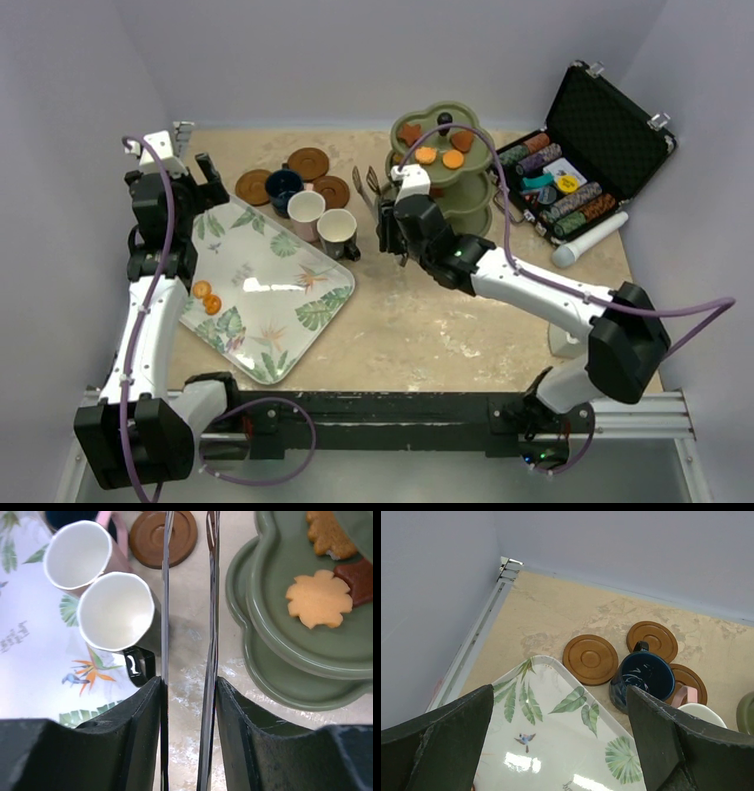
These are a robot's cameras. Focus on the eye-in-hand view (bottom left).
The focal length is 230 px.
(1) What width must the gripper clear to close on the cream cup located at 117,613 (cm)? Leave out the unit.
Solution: 7.1
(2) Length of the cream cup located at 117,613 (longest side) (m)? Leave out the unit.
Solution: 0.102
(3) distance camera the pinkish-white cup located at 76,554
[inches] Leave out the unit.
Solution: 10.7
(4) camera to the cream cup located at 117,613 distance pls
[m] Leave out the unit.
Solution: 0.251
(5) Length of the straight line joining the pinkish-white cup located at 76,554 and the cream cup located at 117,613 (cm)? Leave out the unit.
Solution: 9.5
